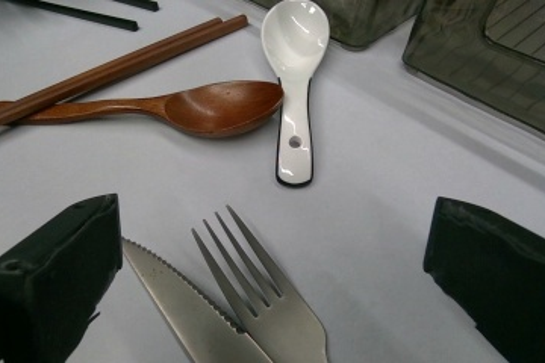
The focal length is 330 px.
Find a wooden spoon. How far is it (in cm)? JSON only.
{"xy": [220, 109], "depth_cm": 17.2}
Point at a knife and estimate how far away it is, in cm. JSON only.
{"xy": [215, 342], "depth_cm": 11.5}
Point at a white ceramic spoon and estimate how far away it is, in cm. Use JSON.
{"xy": [295, 31], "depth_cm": 20.9}
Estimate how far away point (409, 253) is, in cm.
13.0
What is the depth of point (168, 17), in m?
0.26
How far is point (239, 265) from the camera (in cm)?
13.4
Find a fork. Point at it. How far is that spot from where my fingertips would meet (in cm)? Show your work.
Where the fingertips would meet: pixel (264, 200), depth ≈ 11.2 cm
Fork: pixel (282, 324), depth ≈ 11.8 cm
Ahead = object depth - fingertip depth = 11.8 - 11.2 = 0.6 cm
Right of the fingertips ≈ 0.7 cm
Down from the fingertips ≈ 4.5 cm
Distance = sqrt(ahead^2 + right^2 + down^2) = sqrt(0.6^2 + 0.7^2 + 4.5^2) = 4.6 cm
